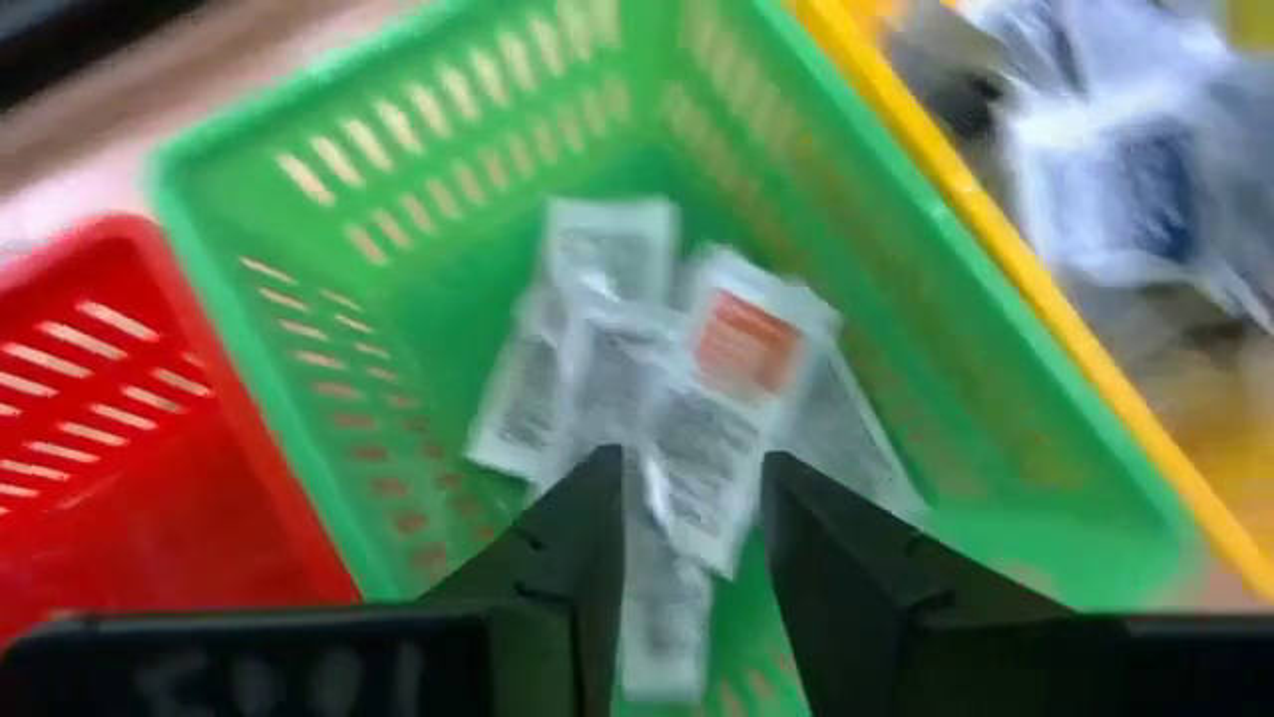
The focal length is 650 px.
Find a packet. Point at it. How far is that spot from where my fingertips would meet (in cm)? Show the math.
Where the fingertips would meet: pixel (702, 477), depth: about 11.0 cm
Packet: pixel (737, 367), depth: about 13.6 cm
Ahead = object depth - fingertip depth = 13.6 - 11.0 = 2.6 cm
Right of the fingertips: about 1.0 cm
Down from the fingertips: about -1.9 cm
Distance = sqrt(ahead^2 + right^2 + down^2) = sqrt(2.6^2 + 1.0^2 + (-1.9)^2) = 3.4 cm
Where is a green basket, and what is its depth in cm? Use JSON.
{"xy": [351, 196], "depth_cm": 13.6}
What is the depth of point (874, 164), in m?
0.114
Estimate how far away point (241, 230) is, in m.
0.120
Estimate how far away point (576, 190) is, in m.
0.167
